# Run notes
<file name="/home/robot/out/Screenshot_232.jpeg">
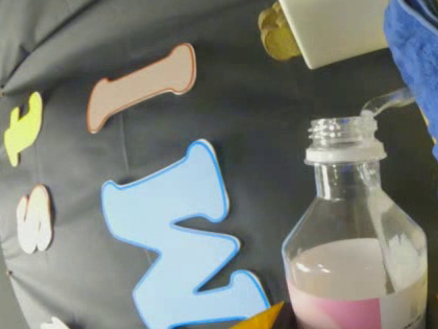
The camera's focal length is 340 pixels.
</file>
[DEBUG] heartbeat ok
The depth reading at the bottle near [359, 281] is 10.3 cm.
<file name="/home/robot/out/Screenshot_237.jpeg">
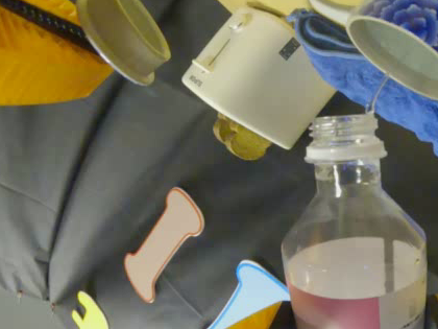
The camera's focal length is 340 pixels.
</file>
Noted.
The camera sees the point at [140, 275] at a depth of 80.1 cm.
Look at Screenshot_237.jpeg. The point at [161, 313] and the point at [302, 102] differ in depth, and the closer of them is the point at [302, 102].
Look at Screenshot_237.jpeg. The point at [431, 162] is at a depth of 43.9 cm.
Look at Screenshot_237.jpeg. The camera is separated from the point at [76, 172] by 101.9 cm.
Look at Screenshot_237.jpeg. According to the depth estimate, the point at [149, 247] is 78.5 cm from the camera.
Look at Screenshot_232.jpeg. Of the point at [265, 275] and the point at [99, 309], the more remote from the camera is the point at [99, 309].
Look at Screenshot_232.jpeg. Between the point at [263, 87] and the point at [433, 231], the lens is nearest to the point at [433, 231].
